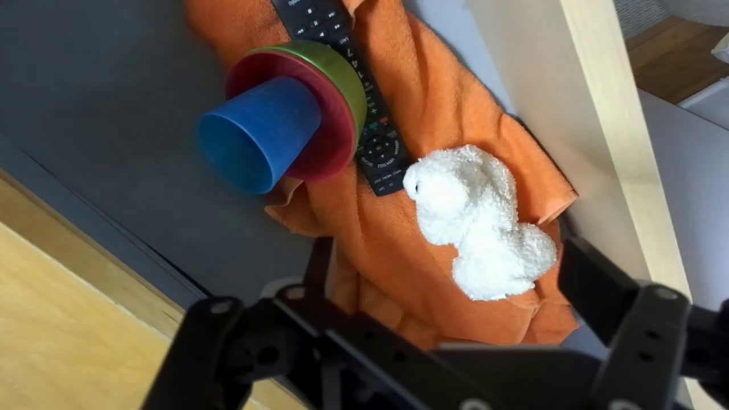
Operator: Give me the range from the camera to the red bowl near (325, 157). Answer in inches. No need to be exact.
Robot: 14 in
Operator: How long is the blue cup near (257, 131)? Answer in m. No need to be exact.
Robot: 0.10 m
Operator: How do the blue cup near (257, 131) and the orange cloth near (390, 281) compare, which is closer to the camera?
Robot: the blue cup
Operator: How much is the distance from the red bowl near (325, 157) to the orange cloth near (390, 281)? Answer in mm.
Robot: 221 mm
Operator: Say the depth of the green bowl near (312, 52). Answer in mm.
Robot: 311 mm
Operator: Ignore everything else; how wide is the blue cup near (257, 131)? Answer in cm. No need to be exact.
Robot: 6 cm
